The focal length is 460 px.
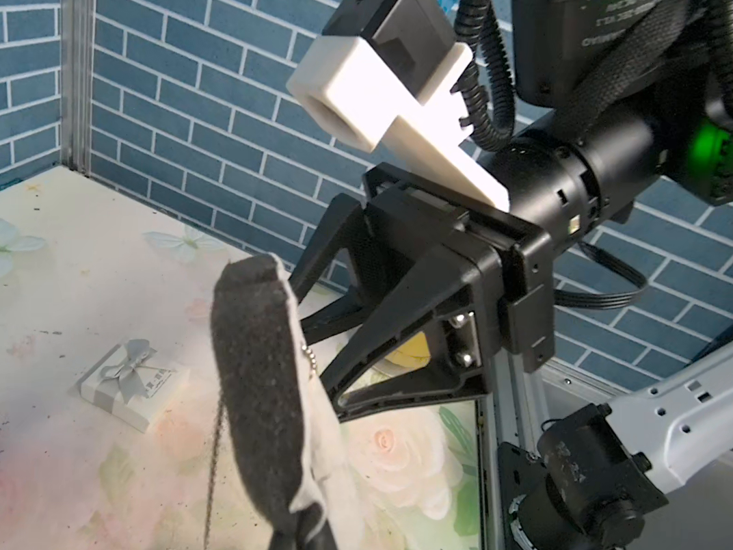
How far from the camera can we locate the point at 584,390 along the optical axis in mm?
737

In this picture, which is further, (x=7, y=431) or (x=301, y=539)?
(x=7, y=431)

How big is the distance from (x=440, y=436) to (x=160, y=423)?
31.5 centimetres

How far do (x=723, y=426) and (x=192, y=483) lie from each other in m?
0.424

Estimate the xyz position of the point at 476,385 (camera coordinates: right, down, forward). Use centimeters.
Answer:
(4.4, 4.3, 19.9)

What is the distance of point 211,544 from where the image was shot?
363 mm

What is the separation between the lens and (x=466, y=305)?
17.1 centimetres

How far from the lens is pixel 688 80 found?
8.27 inches

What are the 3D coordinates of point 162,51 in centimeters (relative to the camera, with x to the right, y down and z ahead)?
(-30.0, -30.5, 62.8)

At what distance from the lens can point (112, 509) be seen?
0.348 m

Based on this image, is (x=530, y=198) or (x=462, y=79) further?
(x=530, y=198)

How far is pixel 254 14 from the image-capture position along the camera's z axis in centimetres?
59.0

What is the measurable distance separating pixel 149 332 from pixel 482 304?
0.431 m

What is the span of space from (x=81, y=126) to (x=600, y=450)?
786mm

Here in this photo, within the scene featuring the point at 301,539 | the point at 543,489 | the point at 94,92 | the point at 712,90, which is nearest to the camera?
the point at 301,539

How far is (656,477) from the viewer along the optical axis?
1.328ft

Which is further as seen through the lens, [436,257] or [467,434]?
[467,434]

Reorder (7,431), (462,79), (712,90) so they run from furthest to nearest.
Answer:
(7,431) → (712,90) → (462,79)

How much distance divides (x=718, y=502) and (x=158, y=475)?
0.689 meters

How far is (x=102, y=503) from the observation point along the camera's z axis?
348 millimetres

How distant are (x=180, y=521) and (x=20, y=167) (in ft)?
1.870

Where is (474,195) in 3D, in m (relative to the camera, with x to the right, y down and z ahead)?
(0.042, -0.030, 0.191)

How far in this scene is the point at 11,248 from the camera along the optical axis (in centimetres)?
49.6
